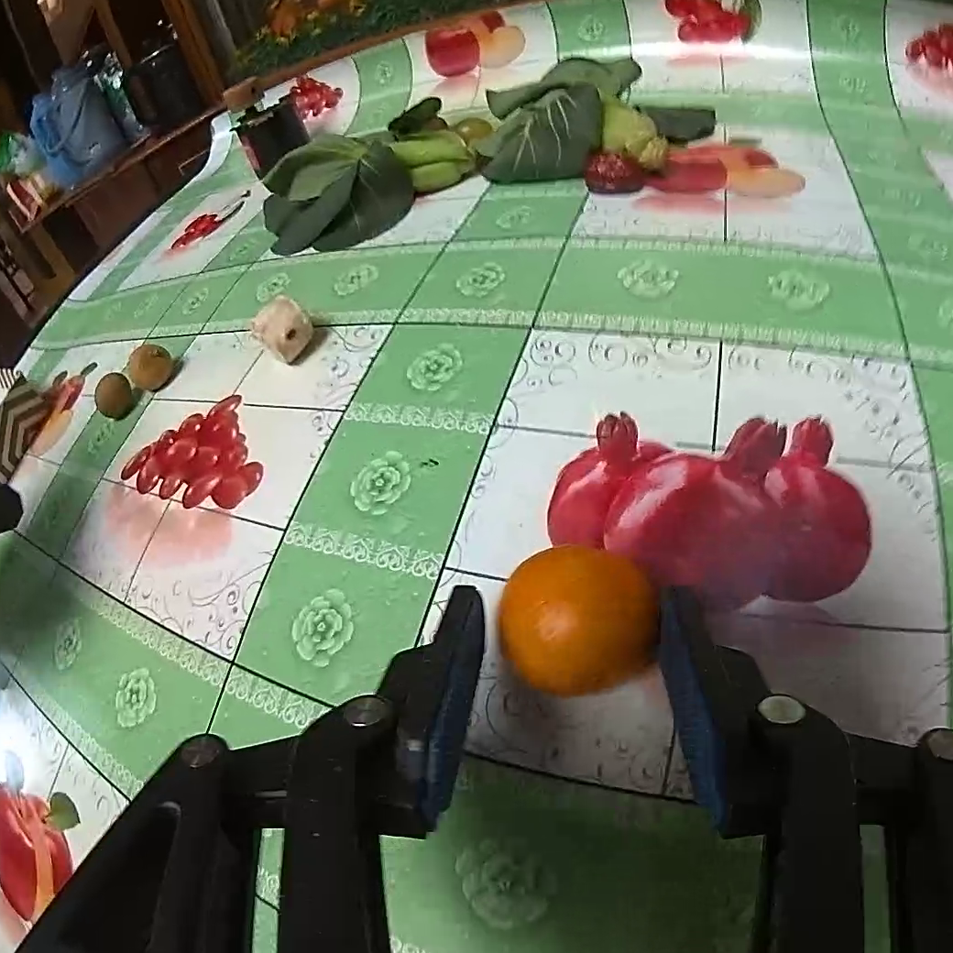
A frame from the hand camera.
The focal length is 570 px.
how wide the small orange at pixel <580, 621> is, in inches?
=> Just about 1.3 inches.
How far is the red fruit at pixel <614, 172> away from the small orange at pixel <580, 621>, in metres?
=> My estimate is 0.222 metres.
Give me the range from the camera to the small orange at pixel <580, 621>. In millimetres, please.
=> I'd estimate 106 millimetres.
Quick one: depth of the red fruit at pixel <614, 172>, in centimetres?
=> 24.7 centimetres.
